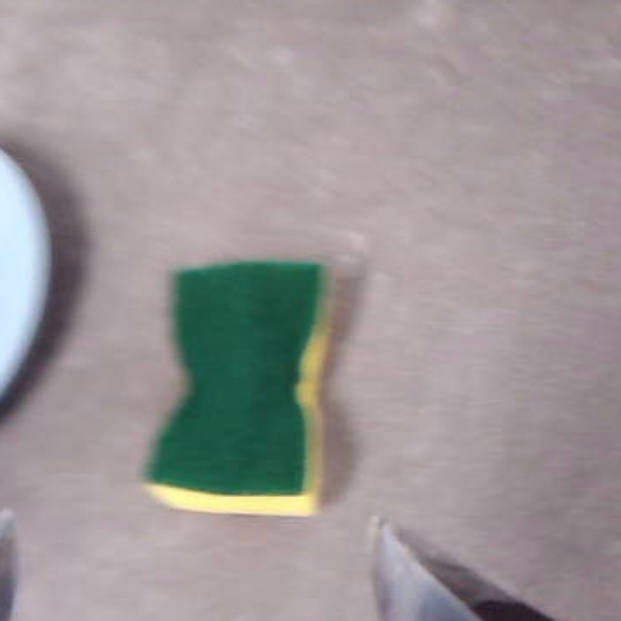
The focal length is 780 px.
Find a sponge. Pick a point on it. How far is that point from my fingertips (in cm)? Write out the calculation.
Where the fingertips would meet: pixel (196, 539), depth ≈ 13.4 cm
Sponge: pixel (239, 447), depth ≈ 30.1 cm
Forward = object depth − fingertip depth = 30.1 − 13.4 = 16.7 cm
Right of the fingertips ≈ 1.7 cm
Down from the fingertips ≈ -0.3 cm
Total distance = √(forward² + right² + down²) = √(16.7² + 1.7² + (-0.3)²) = 16.8 cm
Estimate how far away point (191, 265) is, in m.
0.374
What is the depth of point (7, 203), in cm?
40.0
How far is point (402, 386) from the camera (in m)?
0.322
